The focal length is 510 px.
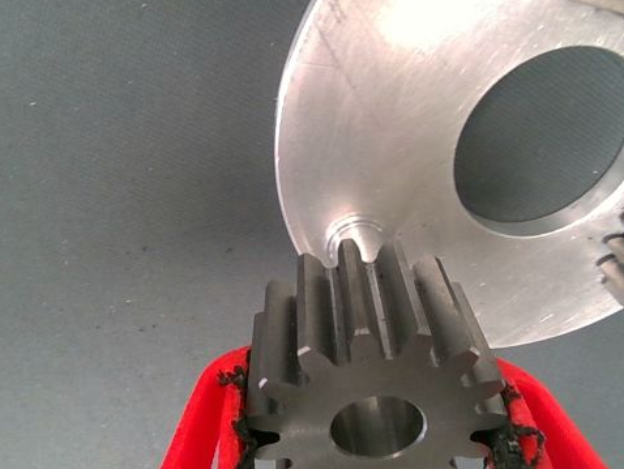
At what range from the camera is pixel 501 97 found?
12.9 cm

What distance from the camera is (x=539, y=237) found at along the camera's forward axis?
14.6cm

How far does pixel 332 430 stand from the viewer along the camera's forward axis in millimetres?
83

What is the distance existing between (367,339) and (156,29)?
85 millimetres

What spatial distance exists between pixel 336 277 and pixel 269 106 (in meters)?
0.055

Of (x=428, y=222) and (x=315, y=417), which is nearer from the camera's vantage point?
(x=315, y=417)

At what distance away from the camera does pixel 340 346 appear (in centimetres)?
7.7

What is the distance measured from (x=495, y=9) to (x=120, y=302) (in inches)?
4.90

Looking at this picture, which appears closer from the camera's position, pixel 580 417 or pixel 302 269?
pixel 302 269

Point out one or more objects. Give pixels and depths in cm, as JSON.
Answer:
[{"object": "smaller gear", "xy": [372, 391], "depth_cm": 7.6}]

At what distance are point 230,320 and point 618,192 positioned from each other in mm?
119

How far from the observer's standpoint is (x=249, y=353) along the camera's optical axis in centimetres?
8.8

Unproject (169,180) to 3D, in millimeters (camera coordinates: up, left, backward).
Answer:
(14, 37, -133)

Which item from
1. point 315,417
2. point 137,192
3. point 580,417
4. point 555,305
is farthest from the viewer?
point 580,417

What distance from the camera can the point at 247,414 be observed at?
7.9 centimetres

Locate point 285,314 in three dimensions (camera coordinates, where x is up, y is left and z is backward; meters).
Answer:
(-0.014, 0.005, -0.088)

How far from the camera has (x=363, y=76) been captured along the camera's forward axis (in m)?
0.117

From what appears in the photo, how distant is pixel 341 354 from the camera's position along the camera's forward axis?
0.075 m
